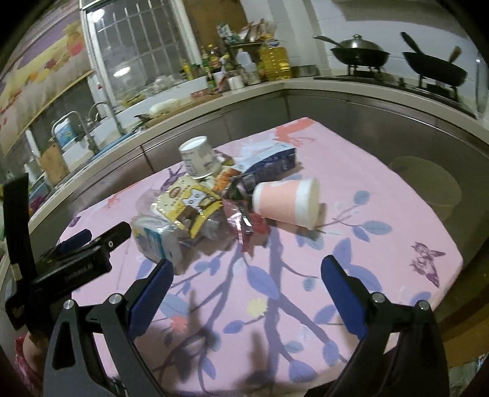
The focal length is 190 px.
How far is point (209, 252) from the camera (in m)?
0.28
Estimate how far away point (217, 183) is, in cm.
30.4
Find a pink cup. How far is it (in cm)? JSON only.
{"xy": [289, 202], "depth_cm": 23.1}
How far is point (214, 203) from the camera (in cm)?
26.6
